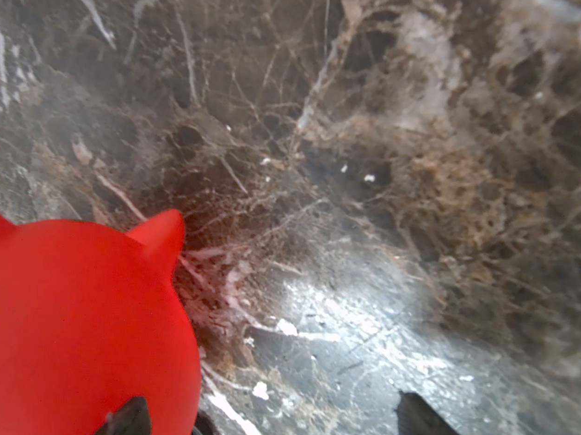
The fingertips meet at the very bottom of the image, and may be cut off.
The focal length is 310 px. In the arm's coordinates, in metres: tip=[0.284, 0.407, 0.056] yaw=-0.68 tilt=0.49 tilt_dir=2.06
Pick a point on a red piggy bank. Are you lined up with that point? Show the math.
Red piggy bank: at (23, 326)
Going straight down, the gripper lands at: (319, 337)
Offset right in the picture: about -0.070 m
Offset up in the picture: about 0.024 m
Picture right, in the arm's axes = (cos(yaw), sin(yaw)) = (cos(-0.68), sin(-0.68)) = (0.778, -0.629)
Picture up, in the arm's axes = (-sin(yaw), cos(yaw)) = (0.629, 0.778)
Move = offset right * picture right + offset up * picture up = -0.070 * (0.778, -0.629) + 0.024 * (0.629, 0.778) = (-0.039, 0.063) m
New position = tip + move = (0.284, 0.407) + (-0.039, 0.063) = (0.245, 0.470) m
Length of the move = sqrt((-0.039)^2 + 0.063^2) = 0.074 m
Lined up (within 0.02 m)? 0.074 >= 0.02, so no
